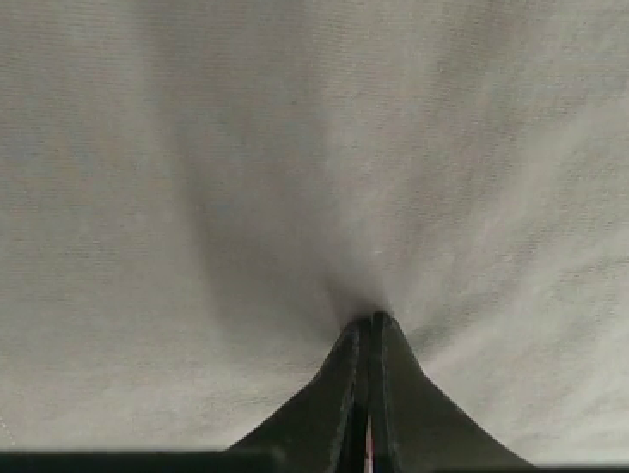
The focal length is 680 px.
Camera distance of the point at (256, 341)?
Answer: Approximately 14.7 cm
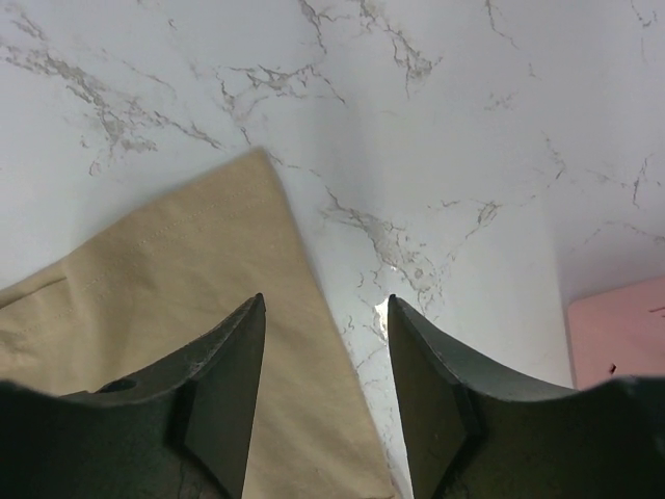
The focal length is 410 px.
Camera distance of the point at (508, 115)?
Answer: Approximately 18.3 cm
